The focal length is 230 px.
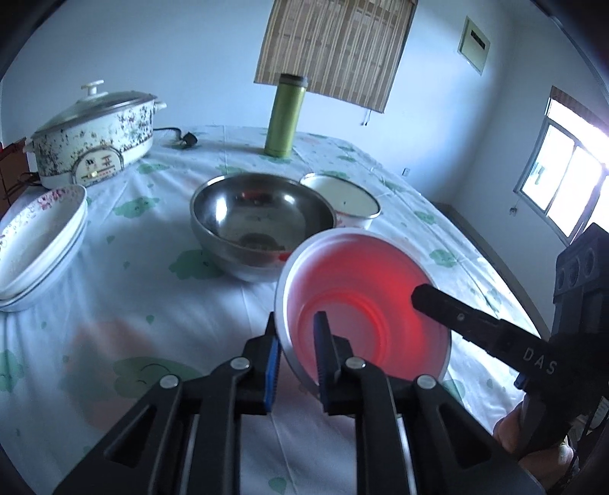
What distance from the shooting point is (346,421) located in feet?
0.434

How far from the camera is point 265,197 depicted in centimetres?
22.8

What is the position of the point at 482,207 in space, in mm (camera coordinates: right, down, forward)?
(2475, -708, 2330)

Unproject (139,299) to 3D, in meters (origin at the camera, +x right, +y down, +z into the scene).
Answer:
(-0.132, 0.032, 0.159)

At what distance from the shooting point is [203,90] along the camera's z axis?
4.027ft

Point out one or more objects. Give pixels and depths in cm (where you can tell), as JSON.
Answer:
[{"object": "green flask", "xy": [286, 114], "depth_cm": 40.2}, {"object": "white enamel bowl", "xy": [342, 198], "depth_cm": 32.6}, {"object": "speckled electric pot", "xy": [95, 133]}, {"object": "steel bowl", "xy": [263, 225], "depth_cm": 22.2}]

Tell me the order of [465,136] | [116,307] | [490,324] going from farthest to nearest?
[465,136]
[116,307]
[490,324]

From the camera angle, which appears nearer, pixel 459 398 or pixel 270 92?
pixel 459 398

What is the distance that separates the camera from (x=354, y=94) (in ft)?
5.110

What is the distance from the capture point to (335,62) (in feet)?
4.341

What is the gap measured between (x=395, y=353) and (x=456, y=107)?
2978 millimetres

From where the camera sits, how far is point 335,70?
4.518 feet

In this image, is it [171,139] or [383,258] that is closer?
[383,258]

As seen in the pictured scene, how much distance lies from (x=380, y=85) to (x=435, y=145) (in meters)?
1.050

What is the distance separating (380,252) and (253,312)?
0.356 ft

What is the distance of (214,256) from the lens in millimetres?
169

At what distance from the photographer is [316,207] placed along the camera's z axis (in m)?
0.223

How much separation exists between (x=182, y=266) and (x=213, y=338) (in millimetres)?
80
